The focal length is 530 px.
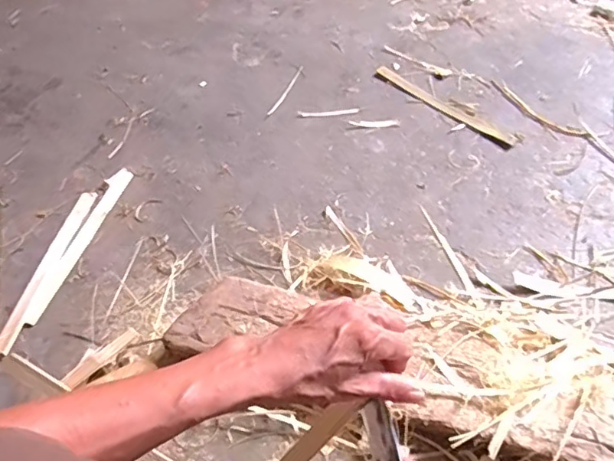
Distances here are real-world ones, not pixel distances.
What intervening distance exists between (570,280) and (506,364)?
0.186 m

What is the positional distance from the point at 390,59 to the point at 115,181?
587 millimetres

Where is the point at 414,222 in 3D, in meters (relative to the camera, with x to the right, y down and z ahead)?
(0.170, -0.013, 0.841)

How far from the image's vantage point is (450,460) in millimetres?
622

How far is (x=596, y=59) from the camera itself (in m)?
1.035

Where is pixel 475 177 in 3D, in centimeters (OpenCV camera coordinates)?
(27.9, -8.8, 88.4)

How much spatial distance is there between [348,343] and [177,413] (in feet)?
0.413

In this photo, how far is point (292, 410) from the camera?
2.142ft

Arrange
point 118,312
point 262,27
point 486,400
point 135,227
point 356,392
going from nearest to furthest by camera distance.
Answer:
point 356,392
point 486,400
point 118,312
point 135,227
point 262,27

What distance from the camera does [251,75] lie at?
1089 millimetres

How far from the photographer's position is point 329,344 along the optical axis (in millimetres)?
383

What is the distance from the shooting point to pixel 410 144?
3.100 ft

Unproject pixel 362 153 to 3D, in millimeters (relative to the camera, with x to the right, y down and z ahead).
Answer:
(98, -136, 939)

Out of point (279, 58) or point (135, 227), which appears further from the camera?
point (279, 58)

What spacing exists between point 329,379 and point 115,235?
1.944ft

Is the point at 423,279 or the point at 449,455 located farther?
the point at 423,279

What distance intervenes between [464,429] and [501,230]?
1.091ft

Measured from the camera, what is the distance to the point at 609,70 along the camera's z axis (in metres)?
1.014

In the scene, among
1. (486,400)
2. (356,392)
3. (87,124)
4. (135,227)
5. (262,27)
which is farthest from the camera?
(262,27)

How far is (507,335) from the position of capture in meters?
0.674

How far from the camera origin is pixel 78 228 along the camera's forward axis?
2.876ft

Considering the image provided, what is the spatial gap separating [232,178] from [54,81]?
512 millimetres
